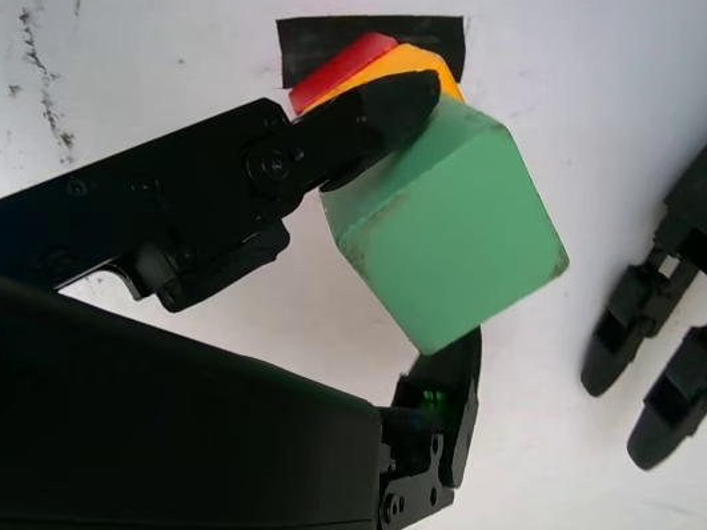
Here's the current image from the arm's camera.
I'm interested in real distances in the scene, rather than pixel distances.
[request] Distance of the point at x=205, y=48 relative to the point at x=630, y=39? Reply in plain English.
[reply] It comes to 204mm.
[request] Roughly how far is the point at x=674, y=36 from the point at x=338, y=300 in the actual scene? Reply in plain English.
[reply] That's roughly 218mm.
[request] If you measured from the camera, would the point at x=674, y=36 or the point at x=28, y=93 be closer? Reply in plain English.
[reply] The point at x=28, y=93 is nearer.
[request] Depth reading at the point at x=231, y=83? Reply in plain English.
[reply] Around 241mm.
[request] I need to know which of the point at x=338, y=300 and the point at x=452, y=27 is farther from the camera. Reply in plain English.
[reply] That's the point at x=338, y=300.
